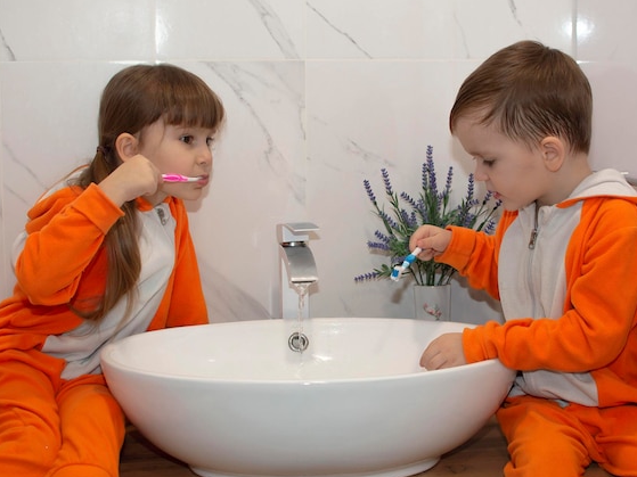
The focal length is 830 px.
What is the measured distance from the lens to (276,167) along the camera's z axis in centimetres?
158

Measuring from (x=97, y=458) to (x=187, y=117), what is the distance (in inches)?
22.9

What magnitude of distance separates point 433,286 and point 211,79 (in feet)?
1.86

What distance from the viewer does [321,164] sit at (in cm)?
159

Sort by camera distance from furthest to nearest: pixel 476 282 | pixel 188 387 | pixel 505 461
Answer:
pixel 476 282 → pixel 505 461 → pixel 188 387

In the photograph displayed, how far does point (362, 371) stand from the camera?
1.38 metres

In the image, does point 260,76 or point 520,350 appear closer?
point 520,350

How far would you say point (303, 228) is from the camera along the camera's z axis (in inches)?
52.1

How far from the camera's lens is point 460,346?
121 centimetres

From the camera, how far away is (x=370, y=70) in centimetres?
158

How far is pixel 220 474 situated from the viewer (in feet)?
3.75

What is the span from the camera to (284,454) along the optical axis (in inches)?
41.1

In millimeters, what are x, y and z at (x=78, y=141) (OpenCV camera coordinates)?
(-442, -178, 1517)

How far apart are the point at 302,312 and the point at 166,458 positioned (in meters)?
0.33

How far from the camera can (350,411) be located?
1.02m

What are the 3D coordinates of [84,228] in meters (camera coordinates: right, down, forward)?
(-0.34, -0.01, 1.20)

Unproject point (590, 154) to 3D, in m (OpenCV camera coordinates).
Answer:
(0.52, -0.16, 1.58)

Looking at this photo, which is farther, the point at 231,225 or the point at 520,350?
the point at 231,225

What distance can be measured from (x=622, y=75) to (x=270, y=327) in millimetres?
729

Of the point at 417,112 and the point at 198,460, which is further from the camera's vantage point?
the point at 417,112

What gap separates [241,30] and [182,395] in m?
0.78

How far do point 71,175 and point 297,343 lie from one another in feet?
1.66

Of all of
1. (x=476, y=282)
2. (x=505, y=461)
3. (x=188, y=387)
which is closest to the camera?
(x=188, y=387)
